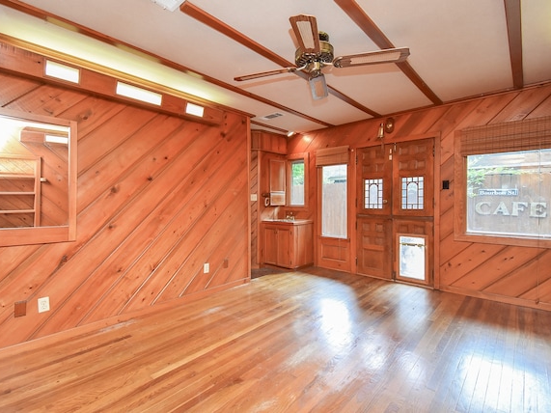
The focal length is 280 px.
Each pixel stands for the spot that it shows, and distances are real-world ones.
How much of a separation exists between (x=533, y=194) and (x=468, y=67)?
180 centimetres

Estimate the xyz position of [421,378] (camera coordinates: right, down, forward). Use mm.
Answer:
(1067, 1264, 2085)

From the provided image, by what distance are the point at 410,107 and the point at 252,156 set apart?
286cm

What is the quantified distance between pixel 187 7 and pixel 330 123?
11.5ft

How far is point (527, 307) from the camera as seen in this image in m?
3.51

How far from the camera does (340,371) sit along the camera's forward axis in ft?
7.08

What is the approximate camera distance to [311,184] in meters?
5.62

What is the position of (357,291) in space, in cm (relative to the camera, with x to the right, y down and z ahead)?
(117, 122, 403)

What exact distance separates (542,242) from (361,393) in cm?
312

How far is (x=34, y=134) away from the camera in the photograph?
8.27ft

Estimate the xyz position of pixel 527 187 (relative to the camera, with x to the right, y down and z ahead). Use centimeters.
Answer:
(310, -23, 355)

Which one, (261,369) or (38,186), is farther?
(38,186)

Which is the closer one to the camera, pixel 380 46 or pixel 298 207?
pixel 380 46

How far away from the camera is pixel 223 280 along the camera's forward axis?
13.3 ft

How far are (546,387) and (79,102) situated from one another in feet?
14.8

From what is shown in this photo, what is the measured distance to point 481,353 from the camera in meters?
2.45

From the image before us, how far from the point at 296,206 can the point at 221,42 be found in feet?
12.6

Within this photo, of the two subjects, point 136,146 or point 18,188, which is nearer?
point 18,188

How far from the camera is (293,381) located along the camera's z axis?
2015mm

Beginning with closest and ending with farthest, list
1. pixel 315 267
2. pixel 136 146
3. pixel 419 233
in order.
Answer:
pixel 136 146
pixel 419 233
pixel 315 267

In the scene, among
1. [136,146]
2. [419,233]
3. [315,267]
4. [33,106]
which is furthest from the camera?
[315,267]

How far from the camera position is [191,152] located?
3.63m

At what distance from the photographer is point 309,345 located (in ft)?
8.28
